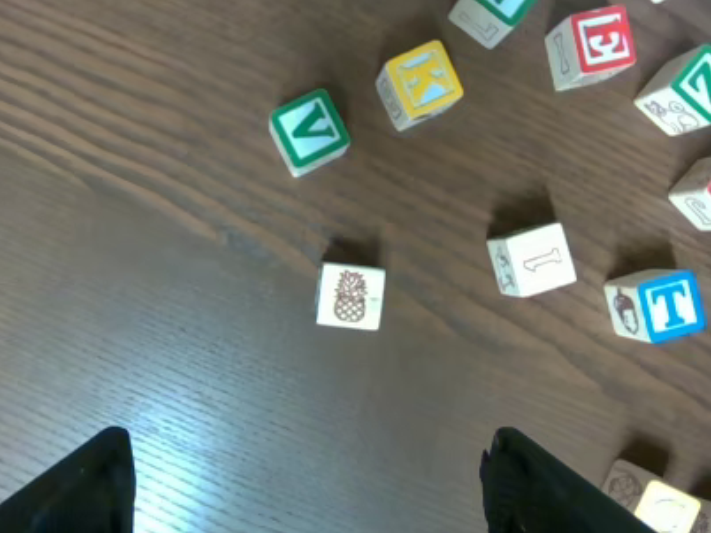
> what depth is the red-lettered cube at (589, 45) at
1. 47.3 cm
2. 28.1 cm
2
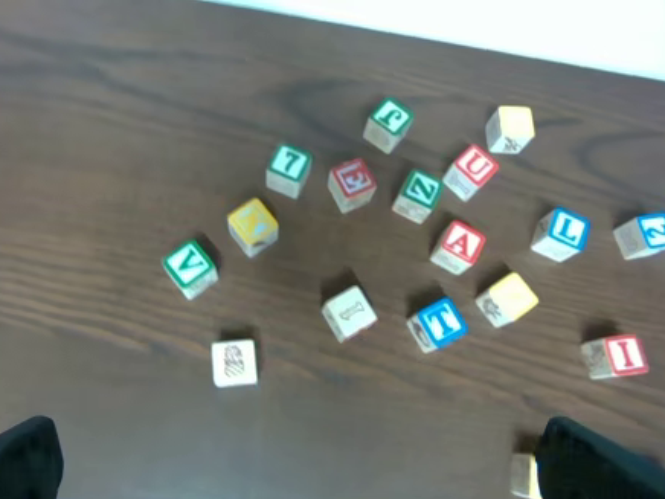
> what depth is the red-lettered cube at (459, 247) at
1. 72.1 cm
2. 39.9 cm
2
